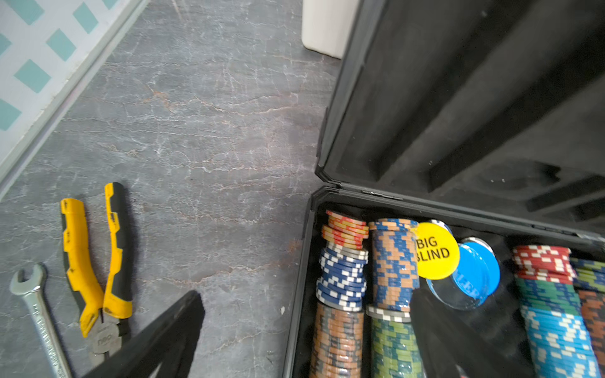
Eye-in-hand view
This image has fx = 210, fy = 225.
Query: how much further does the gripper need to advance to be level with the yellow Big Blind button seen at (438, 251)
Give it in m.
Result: 0.090 metres
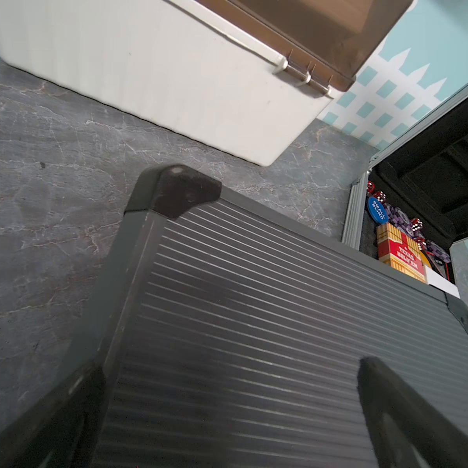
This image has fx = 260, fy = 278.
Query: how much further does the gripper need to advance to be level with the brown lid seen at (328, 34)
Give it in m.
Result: 0.205 metres
